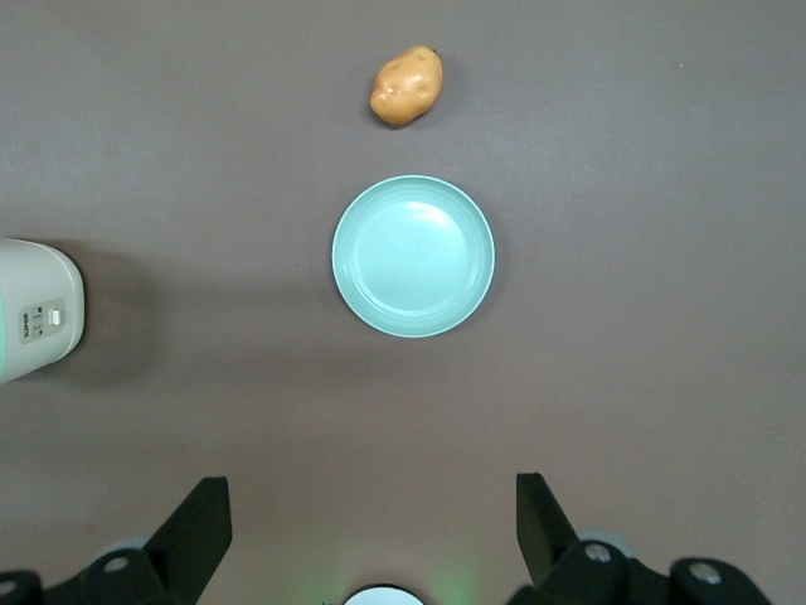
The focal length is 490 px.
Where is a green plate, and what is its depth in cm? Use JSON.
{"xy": [414, 256], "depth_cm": 60.6}
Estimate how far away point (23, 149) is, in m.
0.608
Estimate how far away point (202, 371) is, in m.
0.652
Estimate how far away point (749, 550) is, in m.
0.670
